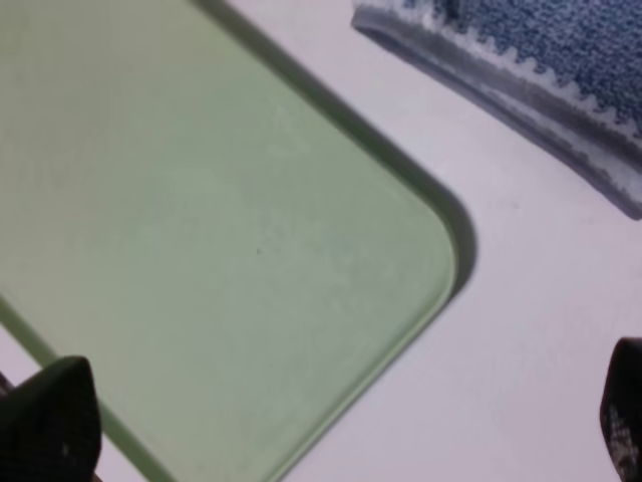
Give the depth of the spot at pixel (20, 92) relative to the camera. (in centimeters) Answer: 36.6 cm or so.
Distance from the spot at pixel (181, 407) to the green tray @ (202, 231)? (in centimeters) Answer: I'd say 12.0 cm.
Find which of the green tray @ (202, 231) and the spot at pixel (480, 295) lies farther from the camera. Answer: My answer is the green tray @ (202, 231).
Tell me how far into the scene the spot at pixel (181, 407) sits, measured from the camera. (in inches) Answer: Around 15.0 in.
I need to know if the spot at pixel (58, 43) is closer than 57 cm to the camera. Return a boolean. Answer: True
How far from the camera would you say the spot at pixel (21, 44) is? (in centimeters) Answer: I'd estimate 35.5 cm.
